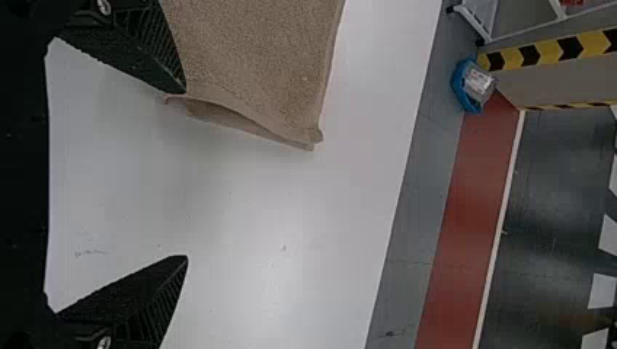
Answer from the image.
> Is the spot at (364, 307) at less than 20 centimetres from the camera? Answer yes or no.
No.
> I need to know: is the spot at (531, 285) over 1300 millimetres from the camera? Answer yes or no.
Yes.
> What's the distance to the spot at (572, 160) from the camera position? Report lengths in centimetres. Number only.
367.6
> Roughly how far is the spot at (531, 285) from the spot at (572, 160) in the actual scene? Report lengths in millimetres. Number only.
1615
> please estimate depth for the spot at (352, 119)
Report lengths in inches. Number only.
14.0
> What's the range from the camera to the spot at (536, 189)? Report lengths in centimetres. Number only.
301.3
